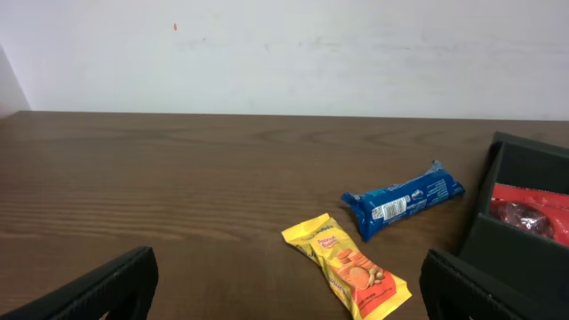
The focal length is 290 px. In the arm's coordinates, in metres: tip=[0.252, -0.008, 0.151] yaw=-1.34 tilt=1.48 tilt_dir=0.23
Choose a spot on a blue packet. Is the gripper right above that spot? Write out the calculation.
Blue packet: at (396, 201)
Going straight down, the gripper lands: below the picture
Error right in the picture ~ 0.126 m
Error up in the picture ~ 0.186 m
Picture right, in the arm's axes = (cos(yaw), sin(yaw)) = (cos(-1.34), sin(-1.34)) = (0.229, -0.973)
Picture up, in the arm's axes = (-sin(yaw), cos(yaw)) = (0.973, 0.229)
Move = error right * picture right + error up * picture up = 0.126 * (0.229, -0.973) + 0.186 * (0.973, 0.229) = (0.210, -0.080) m
New position = tip + move = (0.252, -0.008) + (0.210, -0.080) = (0.462, -0.088) m
Distance to move = sqrt(0.210**2 + (-0.080)**2) = 0.225 m
Lined up (within 0.02 m)? 0.225 >= 0.02, so no
